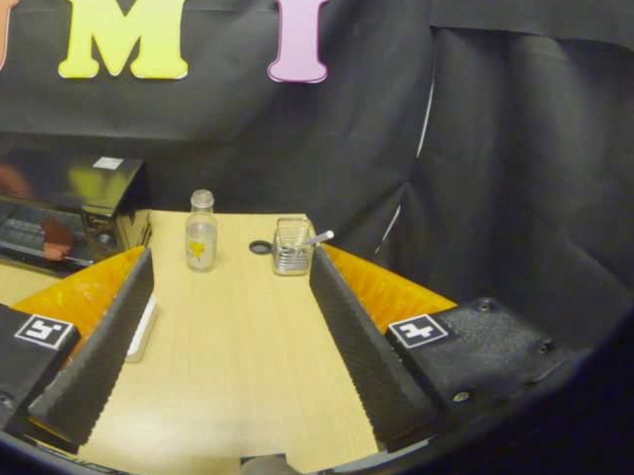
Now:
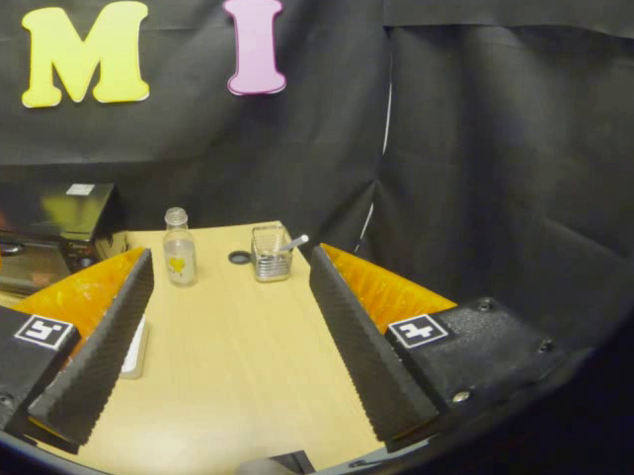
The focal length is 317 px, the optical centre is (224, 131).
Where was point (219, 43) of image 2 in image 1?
[262, 28]
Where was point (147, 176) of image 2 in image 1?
[178, 155]
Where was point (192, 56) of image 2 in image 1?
[234, 39]
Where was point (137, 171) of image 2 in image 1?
[169, 149]
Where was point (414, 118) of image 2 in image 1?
[451, 122]
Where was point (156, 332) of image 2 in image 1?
[165, 316]
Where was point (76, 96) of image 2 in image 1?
[114, 70]
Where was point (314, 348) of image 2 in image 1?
[320, 346]
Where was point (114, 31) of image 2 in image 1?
[156, 8]
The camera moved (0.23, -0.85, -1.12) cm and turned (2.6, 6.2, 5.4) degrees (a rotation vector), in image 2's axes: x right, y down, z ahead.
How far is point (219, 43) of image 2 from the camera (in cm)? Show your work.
Same point in image 1: (262, 28)
Lens distortion: too large to triangulate
Estimated depth ≈ 80.9 cm
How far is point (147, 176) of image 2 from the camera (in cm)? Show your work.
Same point in image 1: (178, 155)
Lens distortion: too large to triangulate
Estimated depth ≈ 83.6 cm
